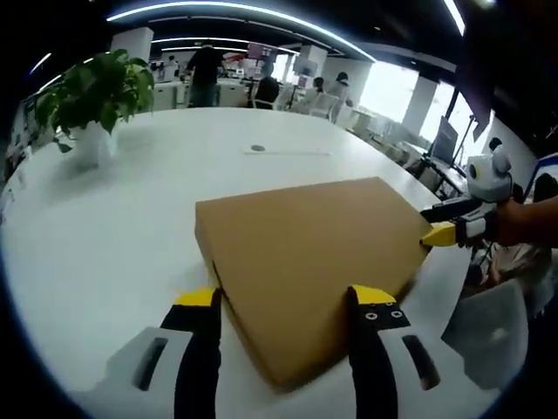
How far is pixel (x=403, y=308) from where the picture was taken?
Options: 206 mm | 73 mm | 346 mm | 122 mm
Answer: 206 mm
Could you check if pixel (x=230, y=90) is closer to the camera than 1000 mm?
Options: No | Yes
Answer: No
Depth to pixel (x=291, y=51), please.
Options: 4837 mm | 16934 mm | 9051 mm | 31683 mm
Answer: 4837 mm
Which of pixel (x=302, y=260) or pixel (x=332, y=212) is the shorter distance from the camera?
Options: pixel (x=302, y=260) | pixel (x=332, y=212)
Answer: pixel (x=302, y=260)
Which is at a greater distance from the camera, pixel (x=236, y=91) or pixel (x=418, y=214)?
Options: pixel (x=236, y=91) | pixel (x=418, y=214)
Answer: pixel (x=236, y=91)
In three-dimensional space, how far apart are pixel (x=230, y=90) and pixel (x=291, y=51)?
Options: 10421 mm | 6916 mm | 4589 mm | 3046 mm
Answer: 4589 mm
